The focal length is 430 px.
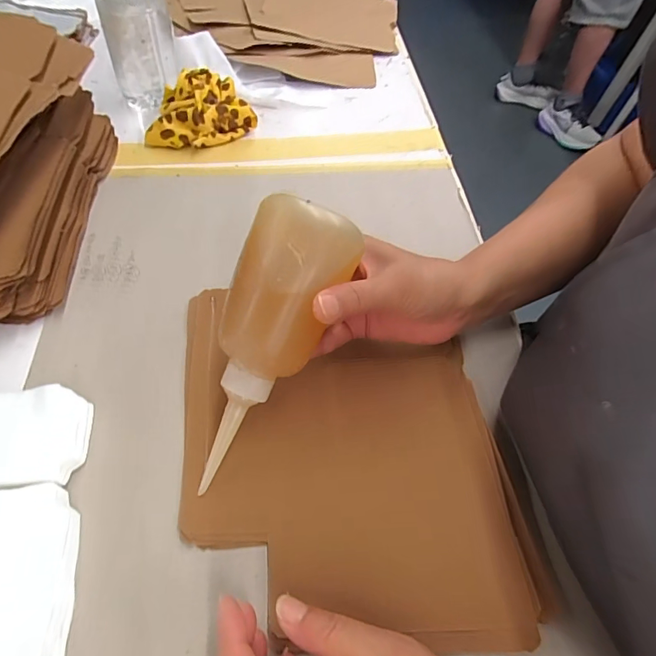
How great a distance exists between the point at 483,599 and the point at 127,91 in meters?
0.58

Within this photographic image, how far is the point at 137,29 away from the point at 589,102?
7.227 feet

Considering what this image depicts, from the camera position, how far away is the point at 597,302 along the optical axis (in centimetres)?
22.2

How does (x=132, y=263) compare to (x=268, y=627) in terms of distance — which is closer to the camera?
(x=268, y=627)

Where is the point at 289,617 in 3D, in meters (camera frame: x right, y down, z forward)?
(-0.018, 0.131, 0.184)

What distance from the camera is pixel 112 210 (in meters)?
0.39

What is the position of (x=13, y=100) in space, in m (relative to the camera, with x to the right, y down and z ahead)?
(-0.321, -0.229, 0.425)

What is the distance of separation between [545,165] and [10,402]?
216.6 cm

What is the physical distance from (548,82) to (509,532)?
2537mm

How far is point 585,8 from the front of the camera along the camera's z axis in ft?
6.08

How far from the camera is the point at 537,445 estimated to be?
0.26 metres

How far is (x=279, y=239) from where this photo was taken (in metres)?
0.23

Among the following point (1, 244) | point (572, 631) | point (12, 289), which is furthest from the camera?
point (1, 244)

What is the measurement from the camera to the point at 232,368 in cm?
24.7

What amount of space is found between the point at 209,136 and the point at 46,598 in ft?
1.40

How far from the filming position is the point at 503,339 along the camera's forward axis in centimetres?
35.3

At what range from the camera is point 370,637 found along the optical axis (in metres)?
0.17

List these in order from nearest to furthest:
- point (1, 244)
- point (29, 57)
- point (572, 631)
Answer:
point (572, 631), point (1, 244), point (29, 57)

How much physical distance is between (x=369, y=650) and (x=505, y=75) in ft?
8.52

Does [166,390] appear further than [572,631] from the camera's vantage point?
Yes

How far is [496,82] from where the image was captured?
7.587 ft

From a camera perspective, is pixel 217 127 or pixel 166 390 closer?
pixel 166 390

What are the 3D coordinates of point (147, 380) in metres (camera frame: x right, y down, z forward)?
(-0.130, 0.038, 0.293)
